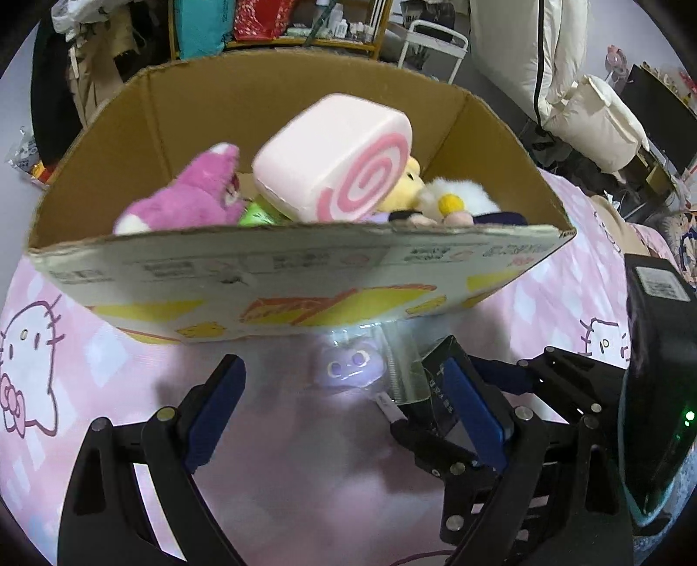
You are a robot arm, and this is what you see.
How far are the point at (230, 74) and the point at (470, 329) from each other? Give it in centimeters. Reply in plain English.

Between the point at (230, 74) and the point at (470, 329), the distance is 24.6 centimeters.

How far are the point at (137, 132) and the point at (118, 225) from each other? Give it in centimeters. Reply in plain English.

Between the point at (137, 132) and the point at (118, 225), the distance is 10.5 centimeters.

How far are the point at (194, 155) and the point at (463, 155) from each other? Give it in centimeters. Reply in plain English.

Between the point at (194, 155) and the point at (463, 155), the distance is 21.5 centimeters.

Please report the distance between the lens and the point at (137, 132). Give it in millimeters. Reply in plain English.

Measured from the camera, the point at (137, 132) is 109 millimeters away.

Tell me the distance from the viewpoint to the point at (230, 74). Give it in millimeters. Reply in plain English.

Relative to the camera, the point at (230, 74) sits at a depth of 119 millimeters.

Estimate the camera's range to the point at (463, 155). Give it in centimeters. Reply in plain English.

The z-distance from the camera to the point at (463, 155) is 18.5 centimeters.

